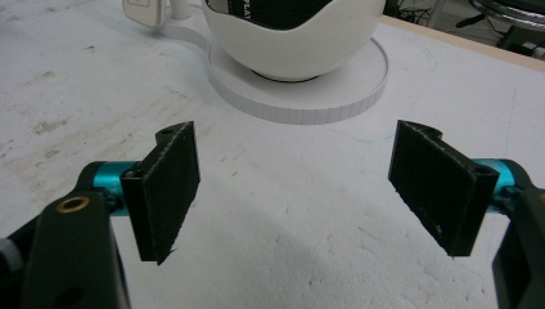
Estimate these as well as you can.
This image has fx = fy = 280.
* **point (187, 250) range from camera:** 5.9 inches.
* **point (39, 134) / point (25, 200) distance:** 2.3 inches.
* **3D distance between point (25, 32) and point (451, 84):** 17.4 inches.
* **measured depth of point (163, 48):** 11.2 inches.
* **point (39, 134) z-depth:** 7.9 inches.
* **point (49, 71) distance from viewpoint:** 10.0 inches.
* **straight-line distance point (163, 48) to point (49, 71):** 4.1 inches.
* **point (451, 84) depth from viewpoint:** 10.2 inches.
